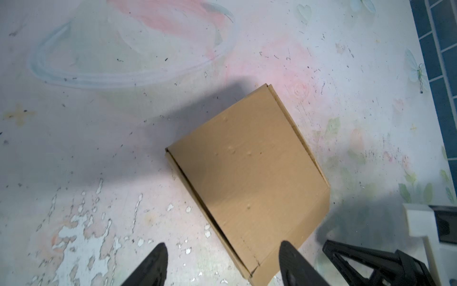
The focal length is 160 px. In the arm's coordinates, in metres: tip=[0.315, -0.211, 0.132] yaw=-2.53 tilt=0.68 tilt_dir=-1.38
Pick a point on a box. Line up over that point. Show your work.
Box: pixel (245, 165)
Where the gripper would land: (190, 211)
Gap right in the image ≈ 0.053 m
Gap up in the image ≈ 0.053 m
Image right, in the arm's axes = (cos(yaw), sin(yaw)) = (cos(-2.53), sin(-2.53)) = (-0.819, -0.574)
Image up, in the arm's axes = (-sin(yaw), cos(yaw)) = (0.574, -0.819)
Move = gap right * image right + gap up * image up = 0.053 * (-0.819, -0.574) + 0.053 * (0.574, -0.819) = (-0.013, -0.074) m
New position = tip + move = (0.315, -0.211) + (-0.013, -0.074) = (0.302, -0.285) m
Length of the move = sqrt((-0.013)^2 + (-0.074)^2) = 0.075 m
Lined up before the move (within 0.02 m)? 0.075 >= 0.02, so no
